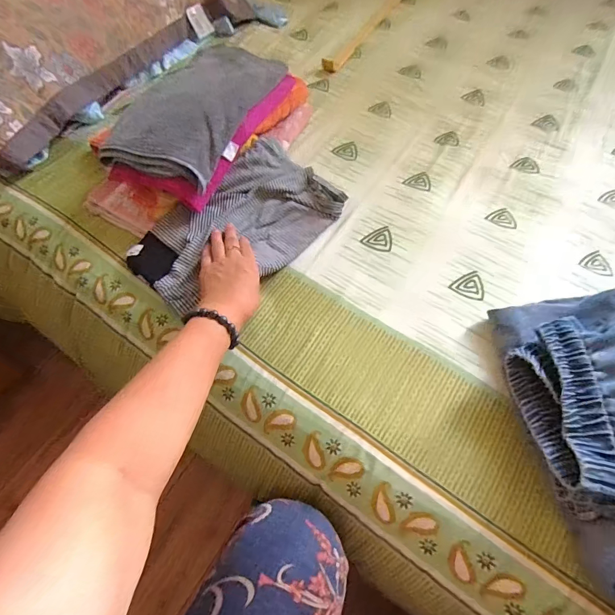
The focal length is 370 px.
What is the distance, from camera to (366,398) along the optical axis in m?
0.462

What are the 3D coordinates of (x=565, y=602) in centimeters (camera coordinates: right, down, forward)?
(25.9, 29.7, 36.7)

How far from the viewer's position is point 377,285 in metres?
0.533

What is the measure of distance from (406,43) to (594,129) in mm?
445

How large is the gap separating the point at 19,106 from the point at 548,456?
88.1 centimetres

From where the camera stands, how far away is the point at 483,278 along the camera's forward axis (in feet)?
1.736

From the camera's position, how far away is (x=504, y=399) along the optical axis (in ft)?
1.493

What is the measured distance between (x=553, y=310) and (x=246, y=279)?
39.4 centimetres

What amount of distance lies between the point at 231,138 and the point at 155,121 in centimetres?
11.0

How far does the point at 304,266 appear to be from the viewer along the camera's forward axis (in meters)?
0.551

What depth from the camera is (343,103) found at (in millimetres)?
730

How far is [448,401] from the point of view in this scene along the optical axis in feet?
1.498

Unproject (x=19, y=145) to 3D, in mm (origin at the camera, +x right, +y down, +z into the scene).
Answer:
(-467, -262, 593)

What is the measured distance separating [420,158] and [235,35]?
0.570m

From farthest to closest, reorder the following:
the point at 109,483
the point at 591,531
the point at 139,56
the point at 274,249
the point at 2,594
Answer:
the point at 139,56 > the point at 274,249 > the point at 591,531 > the point at 109,483 > the point at 2,594

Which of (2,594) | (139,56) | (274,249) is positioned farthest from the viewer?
(139,56)

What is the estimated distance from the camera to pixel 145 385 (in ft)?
1.087

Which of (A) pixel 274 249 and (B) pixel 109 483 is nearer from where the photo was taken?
(B) pixel 109 483

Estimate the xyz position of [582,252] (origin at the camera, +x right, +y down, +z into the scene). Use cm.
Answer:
(41.8, -8.3, 55.5)

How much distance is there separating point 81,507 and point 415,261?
478 millimetres

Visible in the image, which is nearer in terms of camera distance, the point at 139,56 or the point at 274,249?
the point at 274,249

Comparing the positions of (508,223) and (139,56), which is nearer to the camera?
(508,223)

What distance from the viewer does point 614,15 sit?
905 mm
